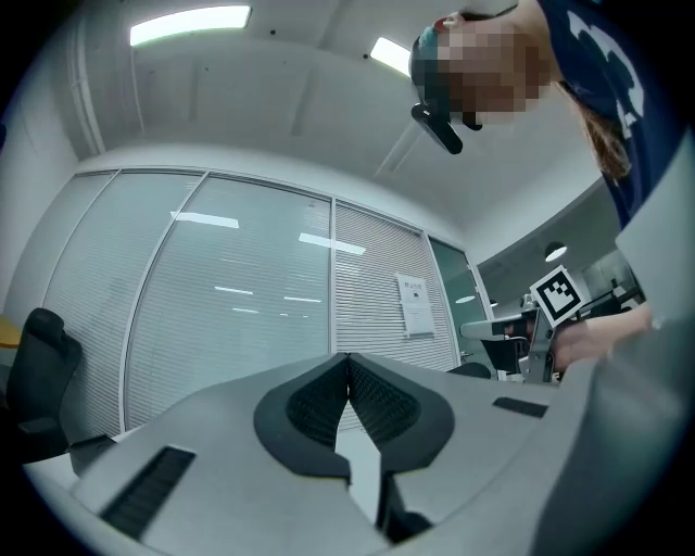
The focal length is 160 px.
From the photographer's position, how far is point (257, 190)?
1.113 meters

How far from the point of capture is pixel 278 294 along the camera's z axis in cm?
86.7

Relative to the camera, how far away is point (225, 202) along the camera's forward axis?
3.134 ft

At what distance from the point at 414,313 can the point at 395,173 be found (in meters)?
2.149

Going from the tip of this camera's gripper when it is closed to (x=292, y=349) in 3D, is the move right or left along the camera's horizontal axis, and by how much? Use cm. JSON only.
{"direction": "left", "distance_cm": 28.5}

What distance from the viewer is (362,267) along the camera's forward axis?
3.888 feet

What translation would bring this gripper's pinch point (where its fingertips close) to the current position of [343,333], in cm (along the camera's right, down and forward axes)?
(-2.6, 28.4, 80.7)

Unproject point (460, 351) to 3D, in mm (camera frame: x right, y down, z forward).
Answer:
(1065, 707, 1268)

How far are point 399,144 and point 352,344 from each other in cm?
207.1

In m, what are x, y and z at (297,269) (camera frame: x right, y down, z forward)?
(-0.303, -0.036, 0.974)

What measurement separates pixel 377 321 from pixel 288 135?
240.9 cm

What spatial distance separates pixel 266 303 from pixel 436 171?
2986 millimetres

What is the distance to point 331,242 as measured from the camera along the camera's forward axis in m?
1.168

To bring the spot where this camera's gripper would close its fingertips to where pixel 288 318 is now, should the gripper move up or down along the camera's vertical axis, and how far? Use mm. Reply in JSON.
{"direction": "down", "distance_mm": 177}

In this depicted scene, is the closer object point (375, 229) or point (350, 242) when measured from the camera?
point (350, 242)

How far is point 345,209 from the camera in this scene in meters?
1.411

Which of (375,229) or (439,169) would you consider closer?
(375,229)

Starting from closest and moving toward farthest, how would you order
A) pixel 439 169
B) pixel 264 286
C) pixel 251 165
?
pixel 264 286 → pixel 251 165 → pixel 439 169

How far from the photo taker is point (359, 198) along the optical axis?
157.1cm

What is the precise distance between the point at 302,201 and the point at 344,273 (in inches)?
27.41

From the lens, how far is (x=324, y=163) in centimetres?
162.7

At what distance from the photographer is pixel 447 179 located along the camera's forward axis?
2.301 metres

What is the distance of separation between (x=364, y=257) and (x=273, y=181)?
0.978 meters

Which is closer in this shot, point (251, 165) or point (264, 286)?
point (264, 286)

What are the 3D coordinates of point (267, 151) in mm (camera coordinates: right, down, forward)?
(-820, -1293, 1363)

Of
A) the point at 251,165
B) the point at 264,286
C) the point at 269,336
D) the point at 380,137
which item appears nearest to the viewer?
the point at 269,336

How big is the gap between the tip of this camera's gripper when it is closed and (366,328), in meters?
0.929
